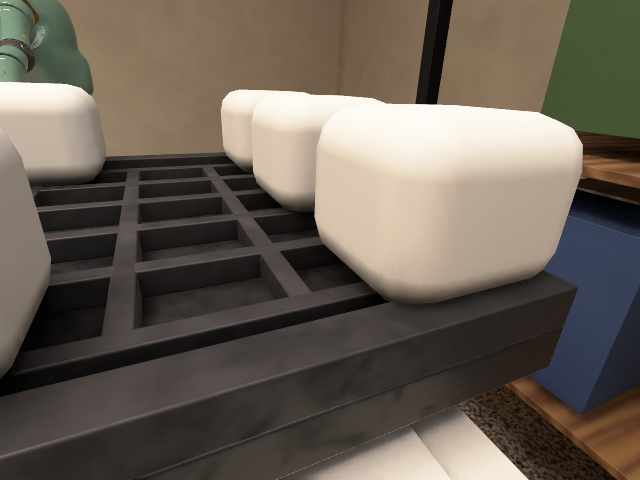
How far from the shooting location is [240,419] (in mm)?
168

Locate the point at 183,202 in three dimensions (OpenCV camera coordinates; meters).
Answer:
(-0.172, -0.047, 0.448)

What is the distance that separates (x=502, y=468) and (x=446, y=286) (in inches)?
4.91

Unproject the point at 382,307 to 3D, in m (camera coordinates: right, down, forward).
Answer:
(0.039, 0.042, 0.223)

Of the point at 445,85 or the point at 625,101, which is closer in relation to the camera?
the point at 625,101

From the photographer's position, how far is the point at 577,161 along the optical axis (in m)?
0.232

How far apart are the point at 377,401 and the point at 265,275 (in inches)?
5.55

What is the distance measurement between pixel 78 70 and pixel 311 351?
1.417 meters

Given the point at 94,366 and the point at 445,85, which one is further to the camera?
the point at 445,85

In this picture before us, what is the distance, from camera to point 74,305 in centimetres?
26.4

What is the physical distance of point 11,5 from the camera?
0.886 meters

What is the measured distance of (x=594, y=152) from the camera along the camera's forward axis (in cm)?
71.9

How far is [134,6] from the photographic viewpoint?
311.6 cm

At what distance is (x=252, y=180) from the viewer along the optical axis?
0.569 m

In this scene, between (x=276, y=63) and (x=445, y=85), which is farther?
(x=276, y=63)

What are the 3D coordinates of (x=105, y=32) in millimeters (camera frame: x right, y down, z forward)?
(-1867, -1806, 3101)

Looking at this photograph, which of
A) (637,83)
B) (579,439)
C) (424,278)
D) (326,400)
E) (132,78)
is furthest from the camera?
(132,78)

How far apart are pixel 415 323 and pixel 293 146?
0.762 feet

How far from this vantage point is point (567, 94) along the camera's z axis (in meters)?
0.674

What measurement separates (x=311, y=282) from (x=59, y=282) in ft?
0.623

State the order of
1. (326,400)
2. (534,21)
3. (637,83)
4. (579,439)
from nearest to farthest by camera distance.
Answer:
(326,400) < (637,83) < (579,439) < (534,21)

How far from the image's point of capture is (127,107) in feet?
11.067

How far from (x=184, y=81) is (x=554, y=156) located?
12.745ft
